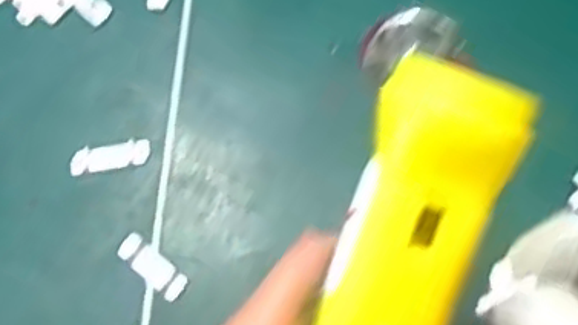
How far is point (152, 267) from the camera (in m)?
0.399
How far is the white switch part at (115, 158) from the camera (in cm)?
42.6
